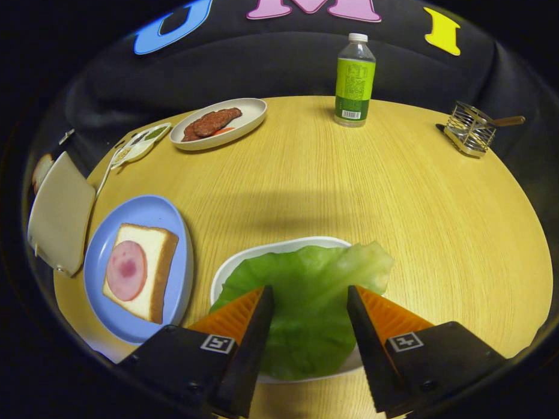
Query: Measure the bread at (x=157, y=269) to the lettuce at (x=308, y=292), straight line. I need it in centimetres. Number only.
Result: 14
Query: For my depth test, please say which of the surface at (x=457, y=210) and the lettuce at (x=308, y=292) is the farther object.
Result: surface at (x=457, y=210)
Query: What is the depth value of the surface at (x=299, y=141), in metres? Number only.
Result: 0.29
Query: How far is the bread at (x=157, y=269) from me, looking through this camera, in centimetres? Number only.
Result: 15
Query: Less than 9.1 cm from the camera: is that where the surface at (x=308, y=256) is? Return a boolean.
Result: false
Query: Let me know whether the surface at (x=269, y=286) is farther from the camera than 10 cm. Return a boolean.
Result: true
